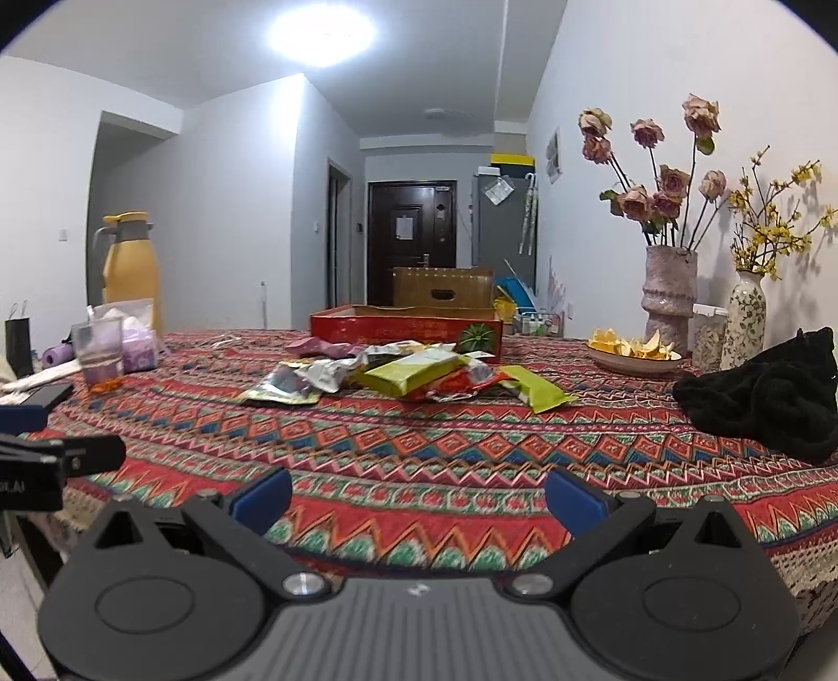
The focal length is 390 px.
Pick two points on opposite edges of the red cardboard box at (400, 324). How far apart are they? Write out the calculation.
Real size ≈ 32.8 cm
Edge pixels: (314, 314), (502, 336)
Apparent size = √((502 - 314)² + (336 - 314)²) = 189 px
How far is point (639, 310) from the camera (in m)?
1.134
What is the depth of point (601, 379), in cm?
52.8
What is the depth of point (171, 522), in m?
0.071
